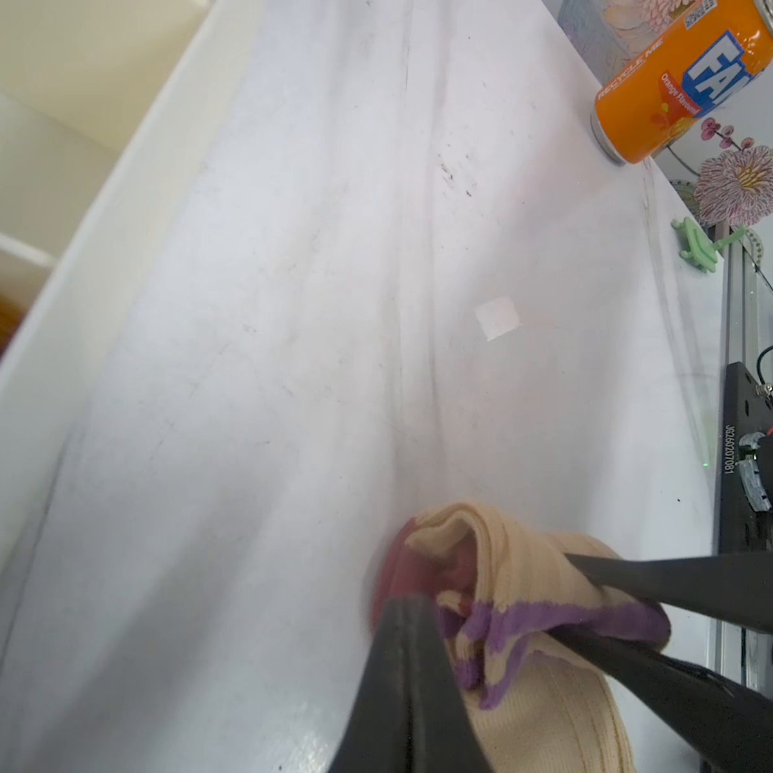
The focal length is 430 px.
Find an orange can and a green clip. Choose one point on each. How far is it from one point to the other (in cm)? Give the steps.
Orange can: pixel (725, 38), depth ~ 28.3 cm
Green clip: pixel (699, 256), depth ~ 39.7 cm
Gap in the image plane ~ 11.9 cm
Depth gap = 39.7 - 28.3 = 11.4 cm
Straight-line distance = sqrt(gap in the image plane**2 + depth gap**2) = sqrt(11.9**2 + 11.4**2) = 16.5 cm
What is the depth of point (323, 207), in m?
0.186
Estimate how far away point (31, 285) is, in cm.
7.3
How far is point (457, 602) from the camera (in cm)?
14.6
